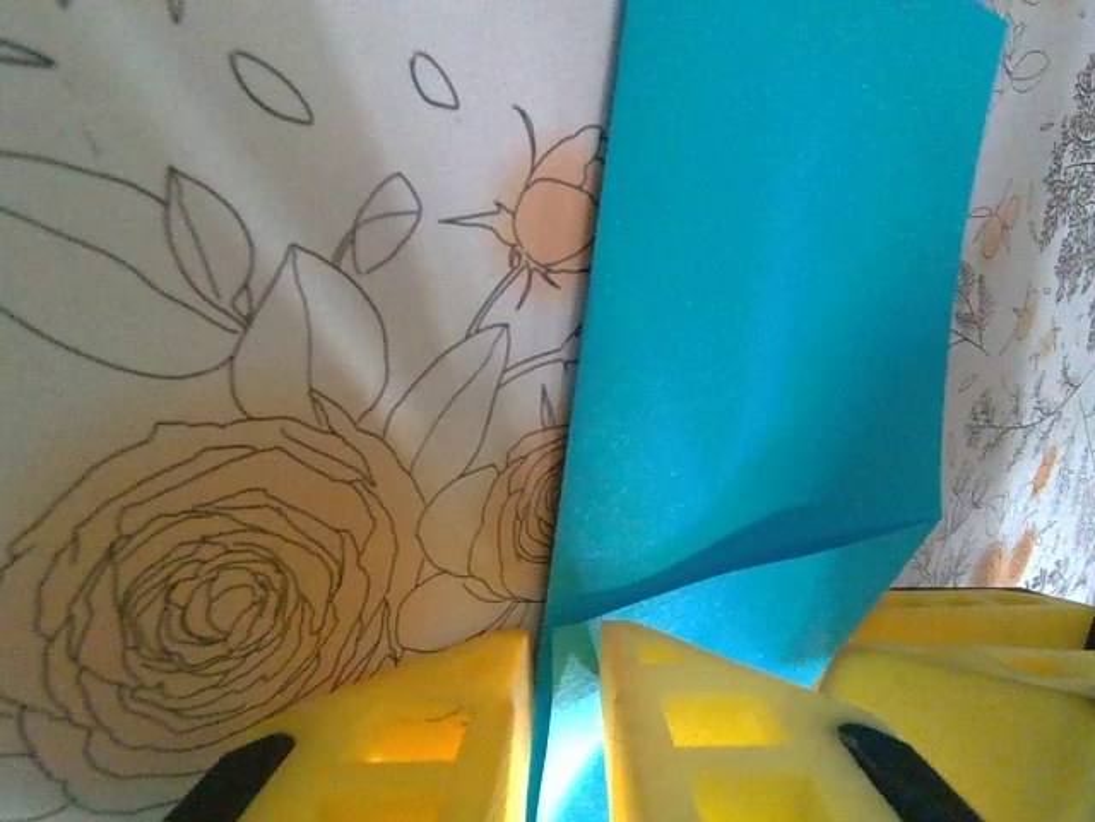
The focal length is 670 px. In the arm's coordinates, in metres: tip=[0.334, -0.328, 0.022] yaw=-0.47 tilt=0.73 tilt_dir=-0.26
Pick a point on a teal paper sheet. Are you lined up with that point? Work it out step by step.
Teal paper sheet: pixel (770, 307)
Going straight down, the gripper lands at: (554, 648)
Error right in the image ≈ 0.043 m
Error up in the image ≈ 0.044 m
Image right, in the arm's axes = (cos(yaw), sin(yaw)) = (cos(-0.47), sin(-0.47)) = (0.892, -0.453)
Image up, in the arm's axes = (-sin(yaw), cos(yaw)) = (0.453, 0.892)
Move = error right × image right + error up × image up = 0.043 × (0.892, -0.453) + 0.044 × (0.453, 0.892) = (0.058, 0.020) m
Target = tip + move = (0.334, -0.328) + (0.058, 0.020) = (0.392, -0.308) m
Length of the move = √(0.058² + 0.020²) = 0.061 m
Lined up (within 0.02 m)? 0.061 ≥ 0.02, so no
